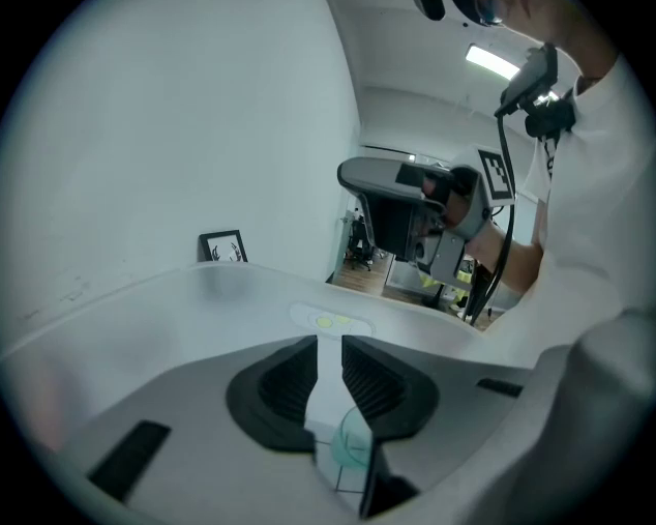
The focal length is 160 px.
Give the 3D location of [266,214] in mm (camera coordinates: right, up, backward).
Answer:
(-290, 224, -687)

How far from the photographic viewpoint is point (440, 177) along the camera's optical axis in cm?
11.8

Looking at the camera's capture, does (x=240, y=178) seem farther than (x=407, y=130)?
No

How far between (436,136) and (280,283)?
129.97 inches

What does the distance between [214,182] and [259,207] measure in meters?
0.241

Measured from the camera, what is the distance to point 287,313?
0.483 ft

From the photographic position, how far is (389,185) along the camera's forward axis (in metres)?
0.132

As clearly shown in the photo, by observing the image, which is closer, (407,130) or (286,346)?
(286,346)

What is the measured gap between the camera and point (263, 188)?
613mm

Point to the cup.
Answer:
(354,441)

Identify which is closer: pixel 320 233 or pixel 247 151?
pixel 247 151

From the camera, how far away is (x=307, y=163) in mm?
880

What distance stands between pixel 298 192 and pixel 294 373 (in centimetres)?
96.1

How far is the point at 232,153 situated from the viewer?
0.405 meters

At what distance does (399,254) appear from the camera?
0.602ft

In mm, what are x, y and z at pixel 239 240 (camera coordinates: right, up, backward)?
(-340, 83, -549)

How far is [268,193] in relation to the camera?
25.72 inches

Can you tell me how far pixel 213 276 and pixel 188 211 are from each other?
0.377 meters
